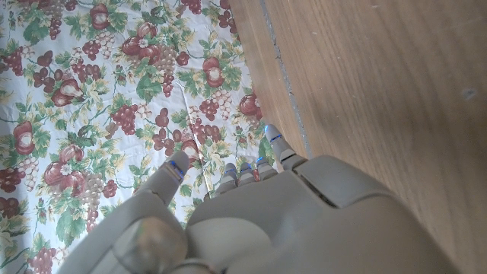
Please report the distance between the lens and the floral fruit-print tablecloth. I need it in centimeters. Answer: The floral fruit-print tablecloth sits about 52.2 centimetres away.
